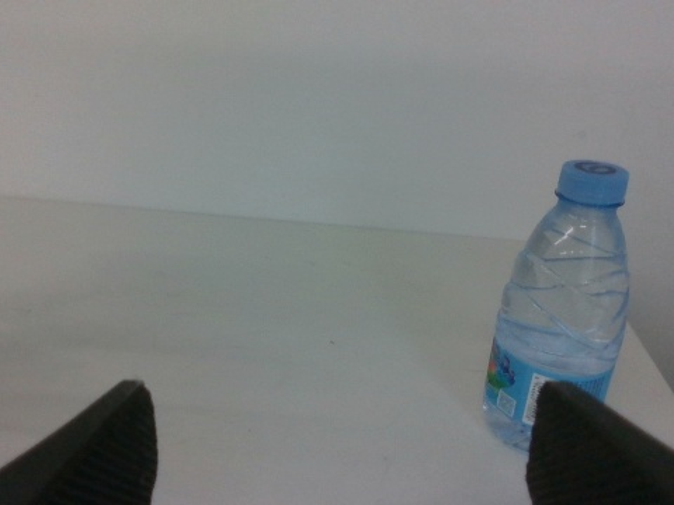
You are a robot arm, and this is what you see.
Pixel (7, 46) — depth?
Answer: 60.4 centimetres.
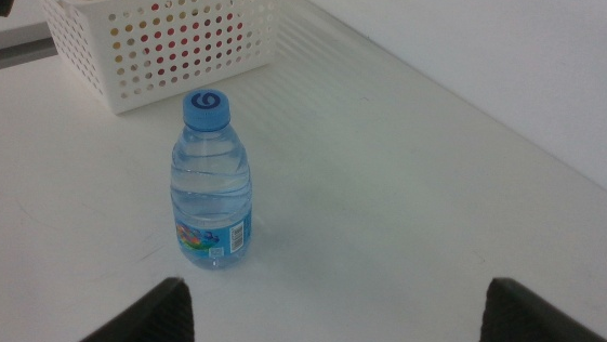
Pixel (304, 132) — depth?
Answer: 60.1 centimetres.
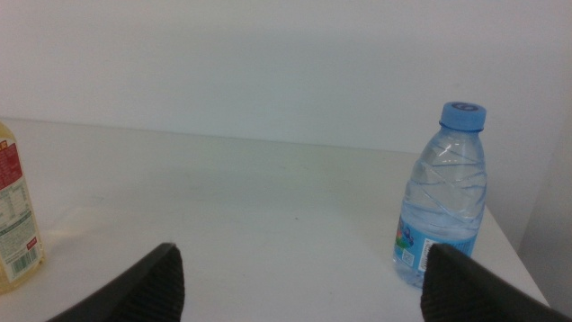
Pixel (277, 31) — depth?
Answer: 58.1 centimetres.
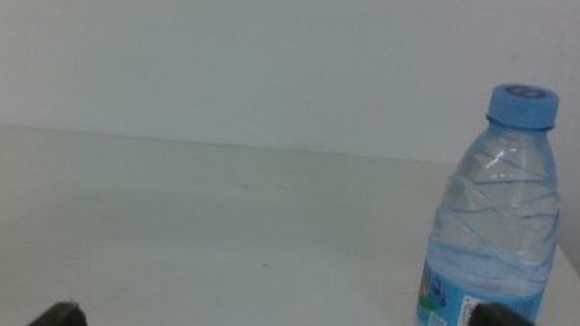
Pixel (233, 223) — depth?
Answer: 50.2 centimetres.
